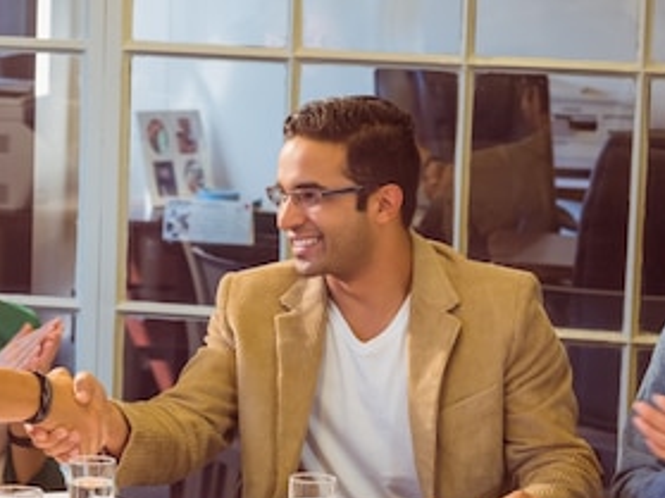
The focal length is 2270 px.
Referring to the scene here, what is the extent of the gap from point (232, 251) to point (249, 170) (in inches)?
6.4

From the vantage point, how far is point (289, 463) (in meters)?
3.68

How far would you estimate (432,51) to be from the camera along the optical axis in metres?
4.34

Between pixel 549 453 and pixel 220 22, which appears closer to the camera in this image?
pixel 549 453

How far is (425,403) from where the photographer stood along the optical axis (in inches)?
144

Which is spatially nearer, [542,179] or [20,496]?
[20,496]

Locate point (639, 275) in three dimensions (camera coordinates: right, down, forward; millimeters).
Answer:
(578, 50, 4310)

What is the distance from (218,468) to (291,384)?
912 millimetres

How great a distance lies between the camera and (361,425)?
3745 mm

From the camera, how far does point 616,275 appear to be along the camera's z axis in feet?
14.2

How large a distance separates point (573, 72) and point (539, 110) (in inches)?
3.7

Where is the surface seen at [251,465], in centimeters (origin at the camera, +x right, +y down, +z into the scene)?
(-13, 35, 369)

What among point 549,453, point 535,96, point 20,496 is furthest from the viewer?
point 535,96

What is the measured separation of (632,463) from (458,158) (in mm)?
887

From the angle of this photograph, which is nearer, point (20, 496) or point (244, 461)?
point (20, 496)

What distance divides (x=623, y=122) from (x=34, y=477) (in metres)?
1.30

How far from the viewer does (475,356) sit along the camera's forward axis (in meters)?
3.70

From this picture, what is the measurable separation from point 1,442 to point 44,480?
0.10 metres

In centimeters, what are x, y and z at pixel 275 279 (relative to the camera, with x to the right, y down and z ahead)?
(-10, 5, 382)

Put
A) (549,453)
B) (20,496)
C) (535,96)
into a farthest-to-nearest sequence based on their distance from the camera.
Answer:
(535,96), (549,453), (20,496)

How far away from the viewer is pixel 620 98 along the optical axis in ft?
14.1

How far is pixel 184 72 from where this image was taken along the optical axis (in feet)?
14.4

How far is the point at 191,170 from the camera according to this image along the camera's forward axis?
4.39 meters
